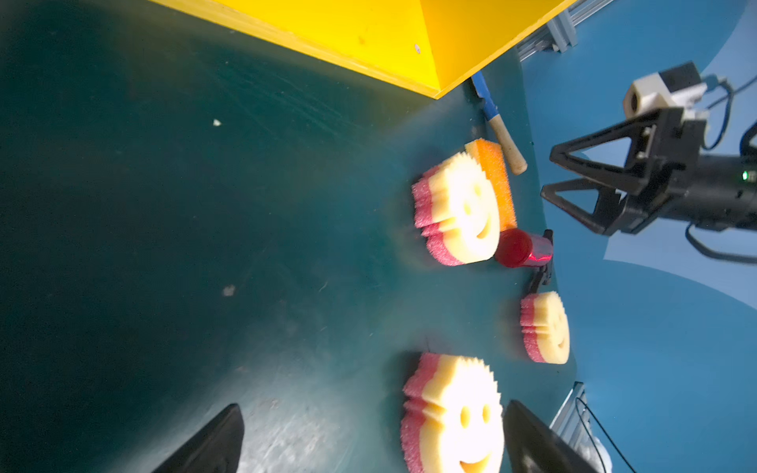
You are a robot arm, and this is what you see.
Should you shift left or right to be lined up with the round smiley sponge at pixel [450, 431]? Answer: Right.
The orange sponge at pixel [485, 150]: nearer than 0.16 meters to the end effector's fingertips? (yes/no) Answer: No.
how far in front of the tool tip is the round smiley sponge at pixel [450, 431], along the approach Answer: 57 millimeters.
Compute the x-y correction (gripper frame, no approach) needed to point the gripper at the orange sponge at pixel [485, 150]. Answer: Right 147 millimeters, up 56 millimeters.
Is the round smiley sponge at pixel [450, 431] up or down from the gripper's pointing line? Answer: Down.
